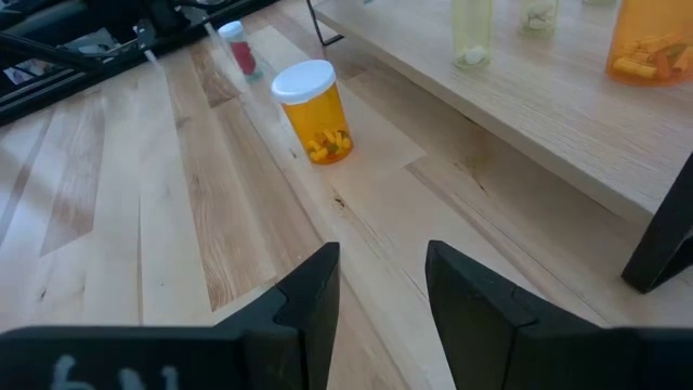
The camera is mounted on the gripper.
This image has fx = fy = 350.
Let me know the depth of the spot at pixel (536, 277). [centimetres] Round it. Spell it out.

eighteen centimetres

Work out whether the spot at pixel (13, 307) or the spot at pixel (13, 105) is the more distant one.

the spot at pixel (13, 105)

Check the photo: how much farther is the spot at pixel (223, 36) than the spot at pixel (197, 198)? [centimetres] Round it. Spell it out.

nine centimetres

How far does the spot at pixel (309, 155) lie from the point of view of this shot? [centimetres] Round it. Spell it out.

twenty-eight centimetres

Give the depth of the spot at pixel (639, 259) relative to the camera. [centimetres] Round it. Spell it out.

fifteen centimetres

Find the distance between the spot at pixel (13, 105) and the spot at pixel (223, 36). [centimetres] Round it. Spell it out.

forty-four centimetres

